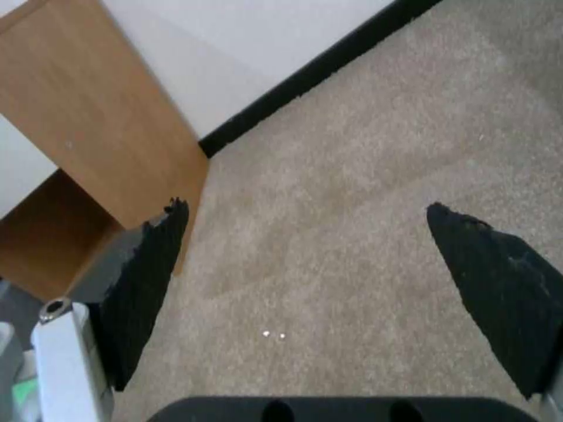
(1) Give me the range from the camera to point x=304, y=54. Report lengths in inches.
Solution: Around 27.5 inches.
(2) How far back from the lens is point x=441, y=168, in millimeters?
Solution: It's about 412 millimeters away.
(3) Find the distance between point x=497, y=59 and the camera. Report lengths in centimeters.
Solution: I'd say 45.9 centimeters.
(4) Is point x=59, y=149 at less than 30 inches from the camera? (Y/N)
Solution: Y
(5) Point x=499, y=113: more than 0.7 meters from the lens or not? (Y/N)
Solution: N
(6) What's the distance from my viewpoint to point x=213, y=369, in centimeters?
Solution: Around 45.8 centimeters.
